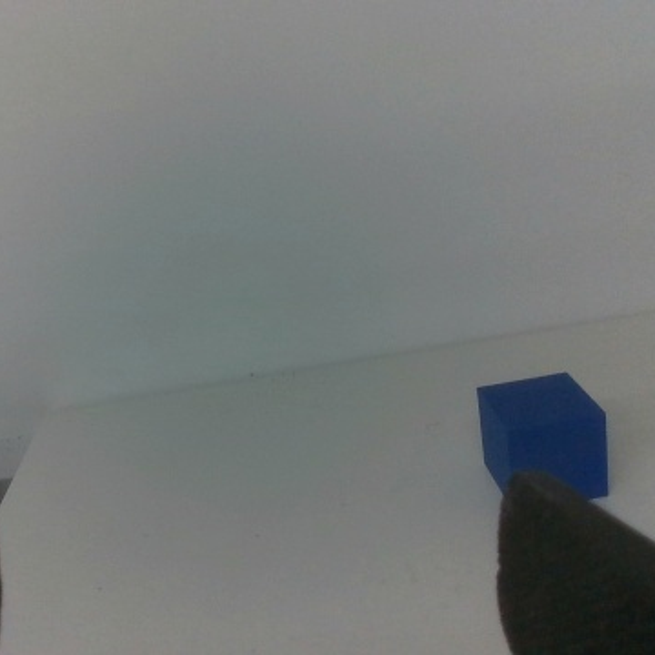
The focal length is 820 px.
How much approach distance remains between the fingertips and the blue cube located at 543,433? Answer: 10.8 in
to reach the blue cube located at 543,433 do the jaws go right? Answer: yes
